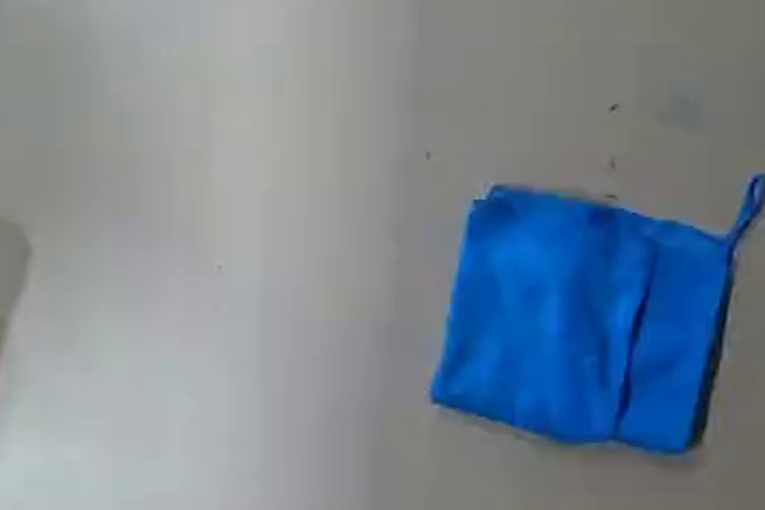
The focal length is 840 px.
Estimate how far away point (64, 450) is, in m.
0.566
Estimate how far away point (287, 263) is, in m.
0.548
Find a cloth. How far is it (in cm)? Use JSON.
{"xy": [587, 307], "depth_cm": 53.1}
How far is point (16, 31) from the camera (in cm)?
54.3
